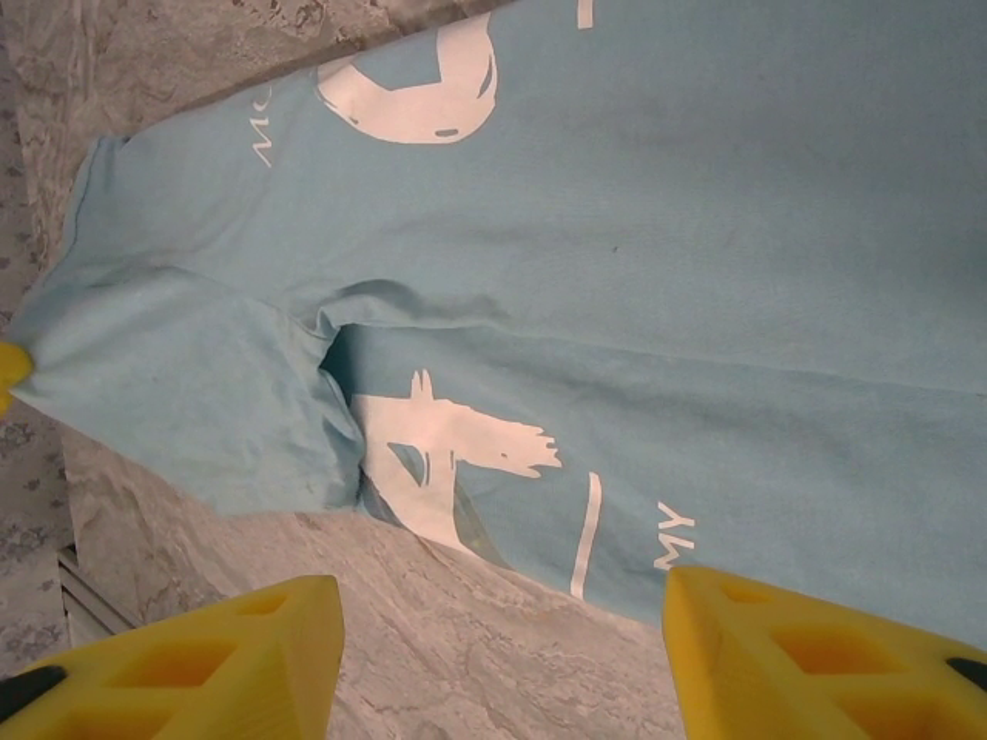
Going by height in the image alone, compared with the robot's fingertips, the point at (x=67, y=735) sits lower.
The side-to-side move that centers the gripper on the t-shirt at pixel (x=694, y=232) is 2.4in to the right.
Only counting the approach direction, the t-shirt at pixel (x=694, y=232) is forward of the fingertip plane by 4.5in.
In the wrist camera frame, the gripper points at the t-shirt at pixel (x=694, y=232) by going up.
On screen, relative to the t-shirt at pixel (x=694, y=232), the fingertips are lower.
